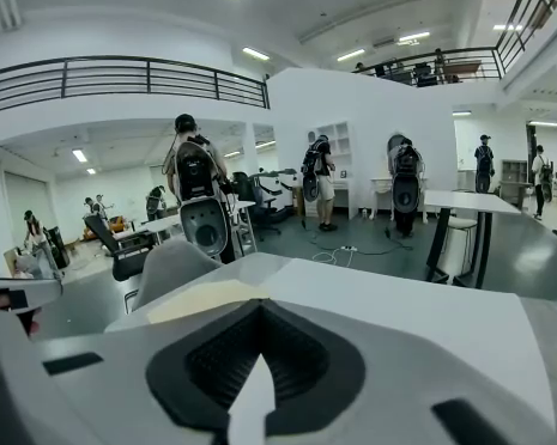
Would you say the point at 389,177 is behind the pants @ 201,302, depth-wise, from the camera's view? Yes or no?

yes

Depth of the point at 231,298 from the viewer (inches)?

Its depth is about 19.0 in.

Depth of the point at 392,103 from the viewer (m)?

That's 2.681 m.

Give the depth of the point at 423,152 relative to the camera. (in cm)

Close to 263.5 cm.

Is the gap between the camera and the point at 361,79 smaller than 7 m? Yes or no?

yes

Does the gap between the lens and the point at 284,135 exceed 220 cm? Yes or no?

yes

